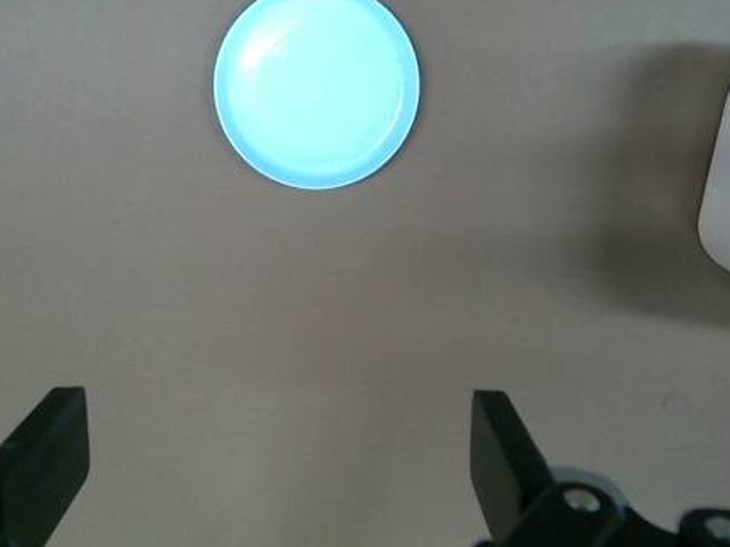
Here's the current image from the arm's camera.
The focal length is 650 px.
How wide is the light-blue plate, so I know how far to open the claw? Roughly is fine.
Answer: Probably around 185 millimeters.
